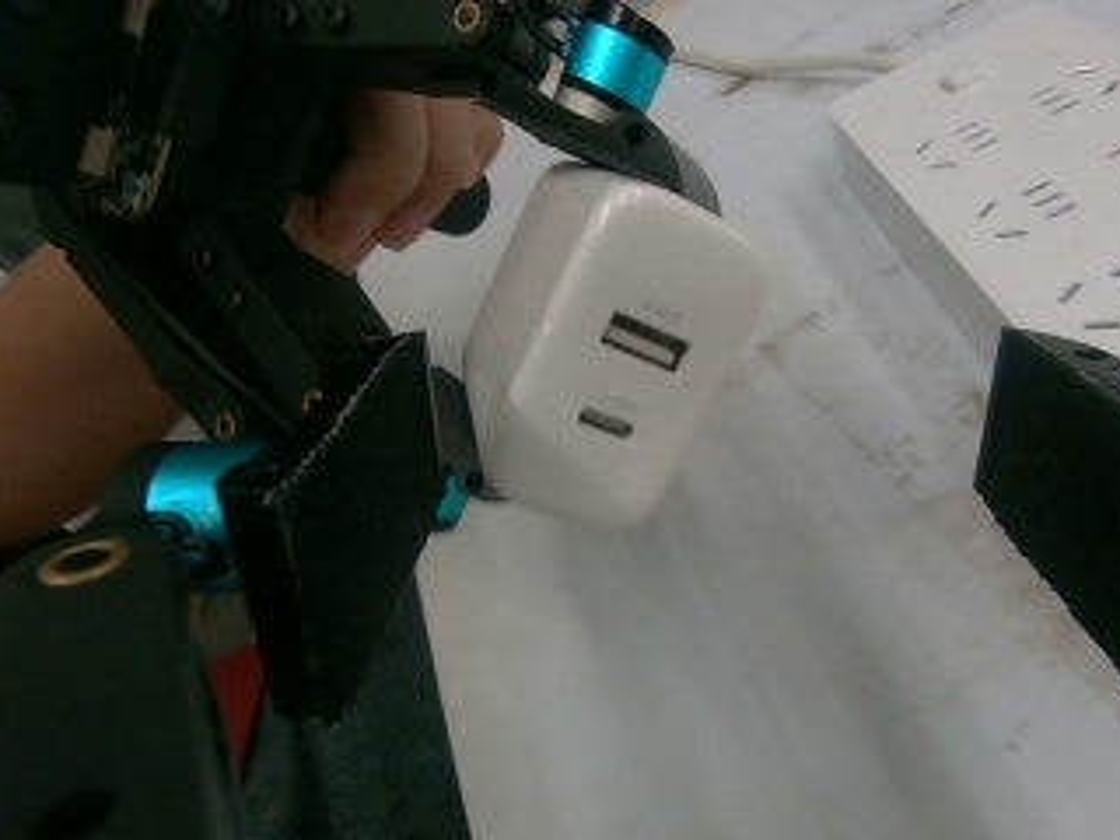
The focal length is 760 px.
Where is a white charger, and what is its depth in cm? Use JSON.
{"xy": [617, 313], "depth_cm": 12.5}
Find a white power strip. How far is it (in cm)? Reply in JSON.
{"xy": [1107, 211], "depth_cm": 19.6}
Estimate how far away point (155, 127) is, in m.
0.144
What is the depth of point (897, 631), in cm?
17.9
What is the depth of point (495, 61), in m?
0.130
